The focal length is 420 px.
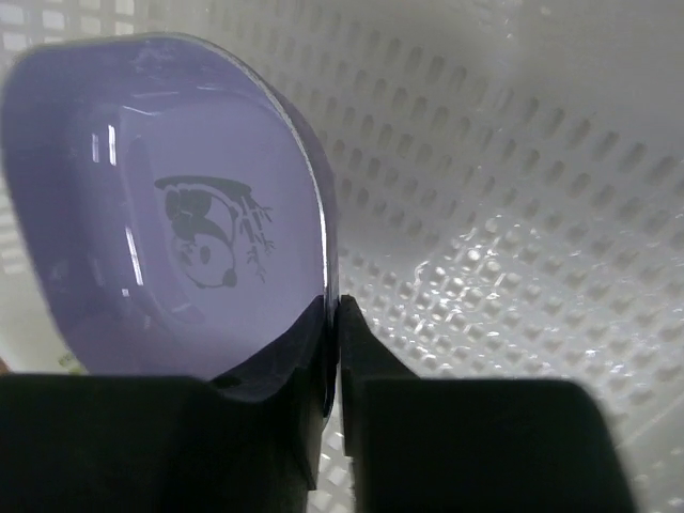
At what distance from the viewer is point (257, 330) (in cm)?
18.2

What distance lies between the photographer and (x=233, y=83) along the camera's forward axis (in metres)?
0.15

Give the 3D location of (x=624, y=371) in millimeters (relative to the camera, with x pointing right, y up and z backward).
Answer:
(112, -48, -170)

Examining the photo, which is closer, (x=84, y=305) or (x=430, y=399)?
(x=430, y=399)

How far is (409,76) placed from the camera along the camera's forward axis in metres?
0.17

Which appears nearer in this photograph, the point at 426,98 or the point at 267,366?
the point at 267,366

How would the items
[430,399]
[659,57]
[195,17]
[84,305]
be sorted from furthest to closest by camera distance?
[195,17] > [84,305] > [659,57] > [430,399]

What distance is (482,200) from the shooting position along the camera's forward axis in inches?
6.81

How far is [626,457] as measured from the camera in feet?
0.60

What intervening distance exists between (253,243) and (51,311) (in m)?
0.09

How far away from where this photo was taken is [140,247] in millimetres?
187

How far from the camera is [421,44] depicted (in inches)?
6.37

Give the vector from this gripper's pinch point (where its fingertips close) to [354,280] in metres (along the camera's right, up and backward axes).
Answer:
(0.007, 0.005, -0.072)

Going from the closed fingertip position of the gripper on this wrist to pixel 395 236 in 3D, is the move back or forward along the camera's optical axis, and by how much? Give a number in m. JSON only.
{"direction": "forward", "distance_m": 0.050}

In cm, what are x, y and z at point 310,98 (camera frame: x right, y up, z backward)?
(-1.9, 7.2, -19.4)

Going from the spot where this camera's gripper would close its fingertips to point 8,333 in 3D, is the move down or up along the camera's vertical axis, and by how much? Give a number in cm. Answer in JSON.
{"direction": "down", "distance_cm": 2.5}

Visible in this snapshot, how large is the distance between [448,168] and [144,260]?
0.14 m

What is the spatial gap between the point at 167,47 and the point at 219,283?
0.09 metres

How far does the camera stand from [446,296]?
0.20 metres

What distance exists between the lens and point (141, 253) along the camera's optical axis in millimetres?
188

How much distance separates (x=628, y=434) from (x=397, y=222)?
137 millimetres

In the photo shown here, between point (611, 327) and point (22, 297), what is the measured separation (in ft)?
0.95

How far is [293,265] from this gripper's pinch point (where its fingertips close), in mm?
29

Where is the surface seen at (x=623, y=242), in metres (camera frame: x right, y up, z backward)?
(0.100, 0.004, -0.153)

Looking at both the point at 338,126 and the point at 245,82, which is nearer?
the point at 245,82

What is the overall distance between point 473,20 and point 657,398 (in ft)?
0.54

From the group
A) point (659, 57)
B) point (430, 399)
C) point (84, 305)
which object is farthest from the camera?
point (84, 305)
